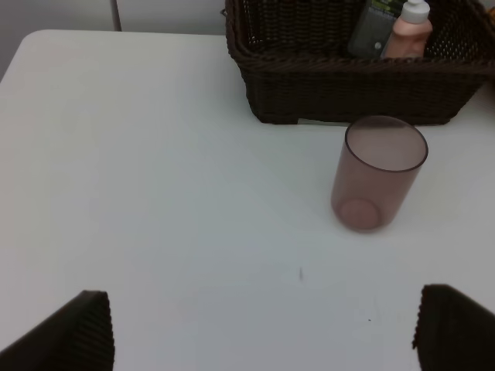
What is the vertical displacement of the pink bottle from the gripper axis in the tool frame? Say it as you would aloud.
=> Up by four centimetres.
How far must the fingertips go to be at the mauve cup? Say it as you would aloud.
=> Thirty-three centimetres.
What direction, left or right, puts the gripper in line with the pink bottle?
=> Right.
